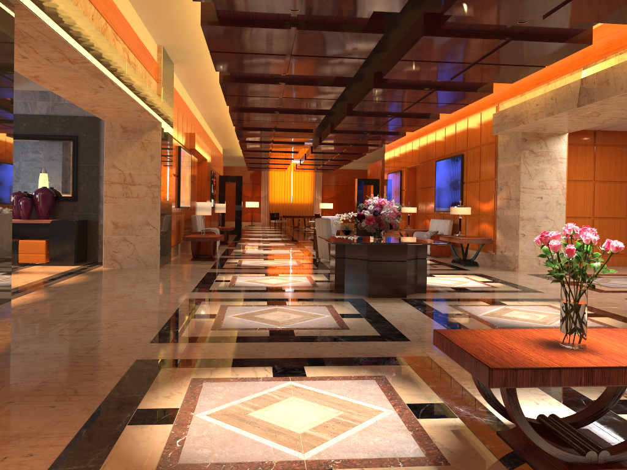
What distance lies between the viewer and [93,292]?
7.29 metres

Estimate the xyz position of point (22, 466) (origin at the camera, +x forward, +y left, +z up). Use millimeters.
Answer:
(2432, 1303, -1136)

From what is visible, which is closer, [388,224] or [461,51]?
[461,51]

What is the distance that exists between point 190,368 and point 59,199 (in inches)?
329

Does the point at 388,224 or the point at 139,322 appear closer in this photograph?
the point at 139,322

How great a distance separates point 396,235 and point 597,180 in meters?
8.86

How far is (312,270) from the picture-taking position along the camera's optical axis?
10.3 metres

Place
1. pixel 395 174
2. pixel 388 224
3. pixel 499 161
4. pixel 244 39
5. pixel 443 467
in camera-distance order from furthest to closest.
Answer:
pixel 395 174
pixel 499 161
pixel 388 224
pixel 244 39
pixel 443 467

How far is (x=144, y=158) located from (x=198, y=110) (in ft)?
23.5

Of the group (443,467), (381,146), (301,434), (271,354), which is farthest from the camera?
(381,146)

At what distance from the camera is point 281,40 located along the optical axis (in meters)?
6.82

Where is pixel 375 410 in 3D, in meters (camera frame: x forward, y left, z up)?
(3.18, -0.36, -1.16)

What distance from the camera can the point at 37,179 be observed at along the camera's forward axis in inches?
431

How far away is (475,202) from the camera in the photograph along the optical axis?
498 inches

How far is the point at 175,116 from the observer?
12131 mm

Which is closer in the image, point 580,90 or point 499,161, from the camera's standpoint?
point 580,90

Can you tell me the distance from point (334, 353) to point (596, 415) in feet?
6.77

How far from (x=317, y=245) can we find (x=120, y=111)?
17.1 feet

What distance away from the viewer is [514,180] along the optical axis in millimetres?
10835

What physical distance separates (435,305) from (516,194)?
4.96m

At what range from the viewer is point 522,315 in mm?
6175

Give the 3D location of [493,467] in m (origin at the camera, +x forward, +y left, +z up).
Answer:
(2.50, -0.83, -1.17)

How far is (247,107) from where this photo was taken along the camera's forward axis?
11.9 m
